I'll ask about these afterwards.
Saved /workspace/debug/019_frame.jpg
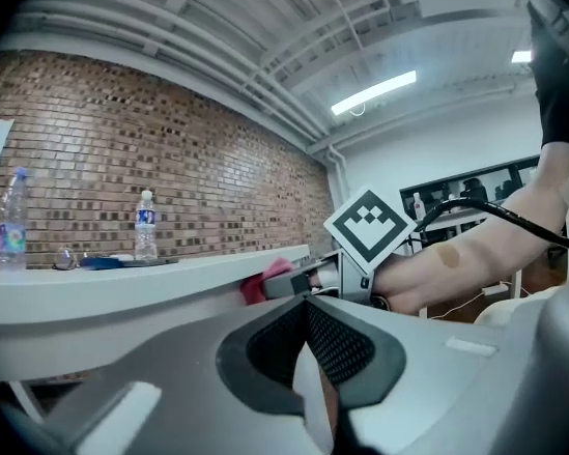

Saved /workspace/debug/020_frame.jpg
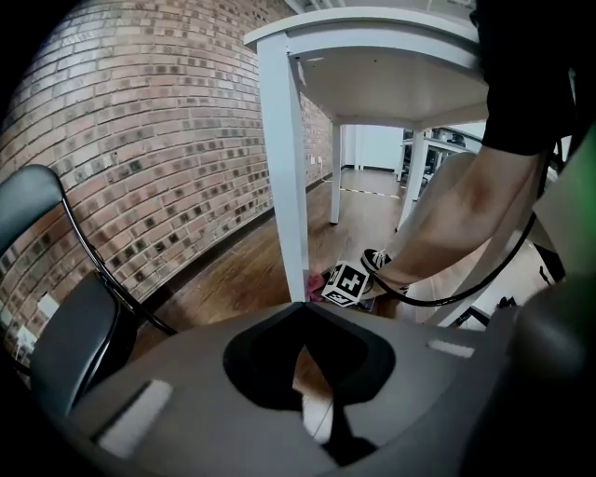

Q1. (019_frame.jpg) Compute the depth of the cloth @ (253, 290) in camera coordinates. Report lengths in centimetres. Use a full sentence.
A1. The cloth @ (253, 290) is at a depth of 20.5 centimetres.

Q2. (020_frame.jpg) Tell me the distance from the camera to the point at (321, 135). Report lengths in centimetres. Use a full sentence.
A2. Seen from the camera, the point at (321, 135) lies at a depth of 182.2 centimetres.

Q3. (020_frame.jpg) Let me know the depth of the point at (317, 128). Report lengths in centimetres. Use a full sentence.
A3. Seen from the camera, the point at (317, 128) lies at a depth of 165.0 centimetres.

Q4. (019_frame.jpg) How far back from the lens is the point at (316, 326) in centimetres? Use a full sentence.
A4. The point at (316, 326) has a depth from the camera of 9.1 centimetres.

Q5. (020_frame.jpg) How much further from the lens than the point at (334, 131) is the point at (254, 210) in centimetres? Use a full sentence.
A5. Relative to the camera, the point at (254, 210) is deeper than the point at (334, 131) by 29.9 centimetres.

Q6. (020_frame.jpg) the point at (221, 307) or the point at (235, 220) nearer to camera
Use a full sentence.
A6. Of the point at (221, 307) and the point at (235, 220), the one in front from the camera's view is the point at (221, 307).

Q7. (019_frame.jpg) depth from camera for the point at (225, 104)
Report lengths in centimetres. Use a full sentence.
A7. Along the camera's viewing axis, the point at (225, 104) is 149.8 centimetres out.

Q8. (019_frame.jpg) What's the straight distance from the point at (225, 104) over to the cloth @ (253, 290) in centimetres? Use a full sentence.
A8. The real-world distance between the point at (225, 104) and the cloth @ (253, 290) is approximately 209.7 centimetres.

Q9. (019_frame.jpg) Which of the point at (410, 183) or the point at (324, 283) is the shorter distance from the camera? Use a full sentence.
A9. Of the point at (410, 183) and the point at (324, 283), the camera is closer to the point at (324, 283).

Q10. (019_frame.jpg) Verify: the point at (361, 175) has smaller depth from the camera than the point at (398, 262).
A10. No.

